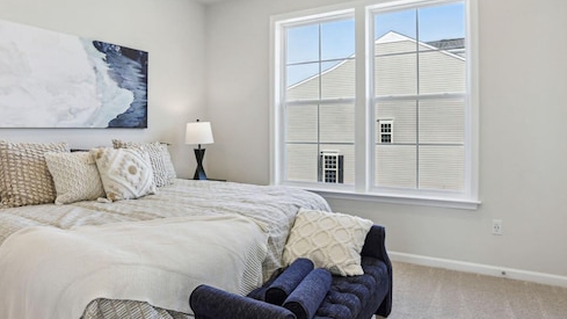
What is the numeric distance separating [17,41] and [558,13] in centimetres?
402

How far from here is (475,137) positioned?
3.36 m

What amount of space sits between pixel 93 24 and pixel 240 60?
160 cm

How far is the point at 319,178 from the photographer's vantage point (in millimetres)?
4156

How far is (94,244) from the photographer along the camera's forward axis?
59.8 inches

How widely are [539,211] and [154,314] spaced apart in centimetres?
307

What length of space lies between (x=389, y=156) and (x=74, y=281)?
3.05 metres

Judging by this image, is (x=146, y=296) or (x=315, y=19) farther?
(x=315, y=19)

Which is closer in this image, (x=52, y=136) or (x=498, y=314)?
(x=498, y=314)

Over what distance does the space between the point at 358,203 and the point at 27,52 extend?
121 inches

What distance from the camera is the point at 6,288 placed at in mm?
1525

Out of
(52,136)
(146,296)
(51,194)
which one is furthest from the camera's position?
(52,136)

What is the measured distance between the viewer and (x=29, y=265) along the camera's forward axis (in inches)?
58.1

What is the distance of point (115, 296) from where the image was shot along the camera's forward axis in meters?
1.27

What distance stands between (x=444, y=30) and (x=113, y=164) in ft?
9.82

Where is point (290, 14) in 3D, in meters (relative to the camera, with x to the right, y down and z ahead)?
(0.07, -1.52, 4.15)

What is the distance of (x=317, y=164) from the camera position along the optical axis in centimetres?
417

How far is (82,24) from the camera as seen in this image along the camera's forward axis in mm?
3286

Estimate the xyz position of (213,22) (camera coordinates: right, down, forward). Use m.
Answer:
(-0.83, -1.62, 4.66)

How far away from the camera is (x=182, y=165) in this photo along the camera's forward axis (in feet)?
14.5

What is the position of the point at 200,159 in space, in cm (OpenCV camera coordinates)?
(-92, 0, 428)

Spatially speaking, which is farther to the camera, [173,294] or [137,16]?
[137,16]

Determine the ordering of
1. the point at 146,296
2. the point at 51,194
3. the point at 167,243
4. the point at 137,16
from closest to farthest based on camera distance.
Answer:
1. the point at 146,296
2. the point at 167,243
3. the point at 51,194
4. the point at 137,16
